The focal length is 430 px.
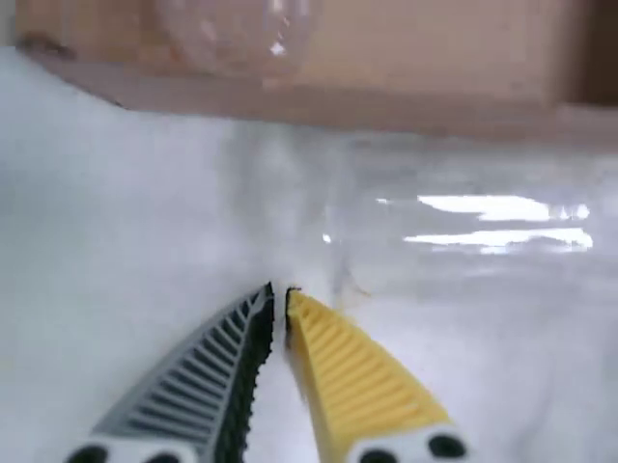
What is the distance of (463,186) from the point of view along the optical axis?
0.485 feet

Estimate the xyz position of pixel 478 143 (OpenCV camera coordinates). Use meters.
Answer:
(0.056, -0.030, 0.146)

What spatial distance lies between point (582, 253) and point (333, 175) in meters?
0.090

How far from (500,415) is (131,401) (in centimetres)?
12.3

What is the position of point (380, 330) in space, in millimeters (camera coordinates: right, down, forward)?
(24, 33, 147)

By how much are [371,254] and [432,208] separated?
26 millimetres

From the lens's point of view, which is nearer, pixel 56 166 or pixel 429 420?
pixel 429 420

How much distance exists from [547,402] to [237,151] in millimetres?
136

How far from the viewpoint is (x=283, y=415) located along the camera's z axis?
146 millimetres

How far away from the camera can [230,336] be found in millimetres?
110

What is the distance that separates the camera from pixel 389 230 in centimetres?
14.7

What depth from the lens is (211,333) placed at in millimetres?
109

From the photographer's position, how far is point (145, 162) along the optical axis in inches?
5.50

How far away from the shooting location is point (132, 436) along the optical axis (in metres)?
0.078

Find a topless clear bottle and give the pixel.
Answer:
(474,237)

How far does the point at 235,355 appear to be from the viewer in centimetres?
10.2
